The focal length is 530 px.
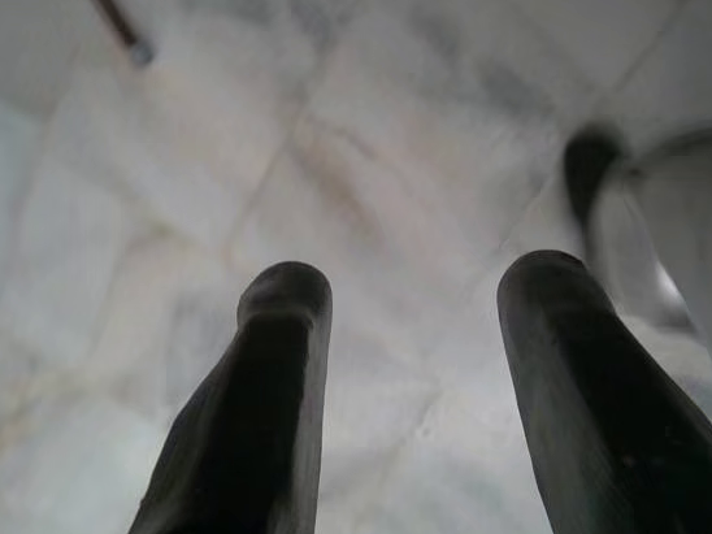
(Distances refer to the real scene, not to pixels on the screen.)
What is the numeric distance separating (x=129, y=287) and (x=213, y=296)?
109 millimetres

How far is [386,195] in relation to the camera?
576mm

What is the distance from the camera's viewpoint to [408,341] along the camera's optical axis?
1.975 feet

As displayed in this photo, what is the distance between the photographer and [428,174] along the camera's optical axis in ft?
1.849

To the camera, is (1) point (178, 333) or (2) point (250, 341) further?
(1) point (178, 333)

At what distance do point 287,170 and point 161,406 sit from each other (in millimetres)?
338

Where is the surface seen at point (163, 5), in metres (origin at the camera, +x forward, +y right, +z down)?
(0.579, -0.210, -0.285)

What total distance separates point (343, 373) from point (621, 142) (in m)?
0.391

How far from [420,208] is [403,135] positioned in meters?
0.080

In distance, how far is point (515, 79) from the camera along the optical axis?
529 millimetres

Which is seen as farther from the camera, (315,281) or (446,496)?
(446,496)

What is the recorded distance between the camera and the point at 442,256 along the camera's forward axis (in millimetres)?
577

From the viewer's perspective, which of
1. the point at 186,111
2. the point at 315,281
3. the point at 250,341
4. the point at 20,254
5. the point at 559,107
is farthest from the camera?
the point at 20,254

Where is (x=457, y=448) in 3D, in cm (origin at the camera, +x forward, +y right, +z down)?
(61.5, 11.9, 21.2)

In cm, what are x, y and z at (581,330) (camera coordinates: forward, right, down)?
(7.3, 3.2, 0.9)

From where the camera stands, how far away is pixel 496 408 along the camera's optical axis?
59.9 cm

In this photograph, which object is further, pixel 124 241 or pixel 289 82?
pixel 124 241

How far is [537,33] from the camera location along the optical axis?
0.517m

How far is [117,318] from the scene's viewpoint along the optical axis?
0.666 meters

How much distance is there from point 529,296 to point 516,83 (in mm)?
501

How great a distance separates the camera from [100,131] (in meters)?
0.620

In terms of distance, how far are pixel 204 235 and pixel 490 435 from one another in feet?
1.324

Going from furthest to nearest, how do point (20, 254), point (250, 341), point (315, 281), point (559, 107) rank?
point (20, 254)
point (559, 107)
point (315, 281)
point (250, 341)
